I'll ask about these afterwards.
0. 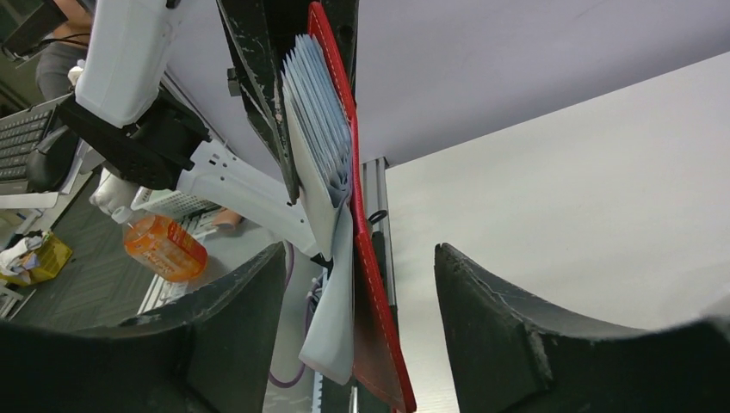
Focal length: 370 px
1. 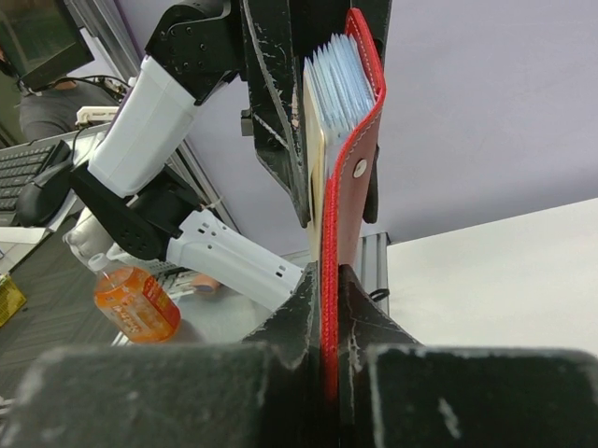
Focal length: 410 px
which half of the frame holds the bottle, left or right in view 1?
Left.

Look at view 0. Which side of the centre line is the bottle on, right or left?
Left.

